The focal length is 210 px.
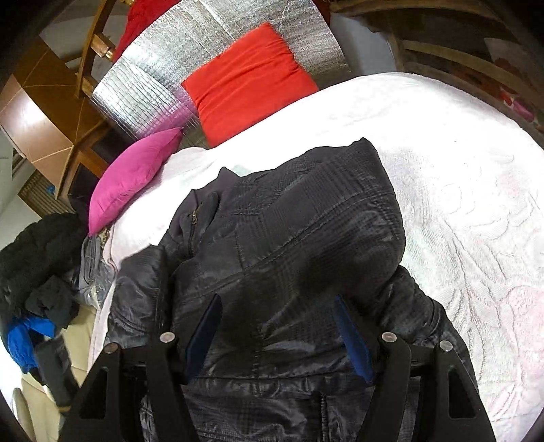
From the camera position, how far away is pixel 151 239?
0.509 meters

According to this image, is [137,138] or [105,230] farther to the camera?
[137,138]

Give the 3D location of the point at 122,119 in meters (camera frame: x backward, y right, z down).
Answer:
(-0.656, -0.716, -0.557)

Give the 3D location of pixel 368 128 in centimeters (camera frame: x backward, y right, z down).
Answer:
(-25.3, 13.6, -16.2)

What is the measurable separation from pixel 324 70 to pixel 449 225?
30.80 inches

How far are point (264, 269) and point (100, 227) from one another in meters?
0.711

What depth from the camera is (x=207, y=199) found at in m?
0.327

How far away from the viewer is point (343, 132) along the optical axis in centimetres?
27.7

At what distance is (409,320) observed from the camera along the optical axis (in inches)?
3.69

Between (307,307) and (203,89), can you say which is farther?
(203,89)

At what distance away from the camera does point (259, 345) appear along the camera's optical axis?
5.75 inches

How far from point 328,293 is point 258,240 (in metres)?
0.092

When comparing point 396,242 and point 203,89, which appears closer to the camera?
point 396,242

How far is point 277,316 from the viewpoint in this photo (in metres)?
0.150

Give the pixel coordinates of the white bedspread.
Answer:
[459, 204]

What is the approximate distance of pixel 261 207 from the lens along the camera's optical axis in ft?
0.807

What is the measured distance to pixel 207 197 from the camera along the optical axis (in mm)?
329

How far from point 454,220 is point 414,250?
0.170ft
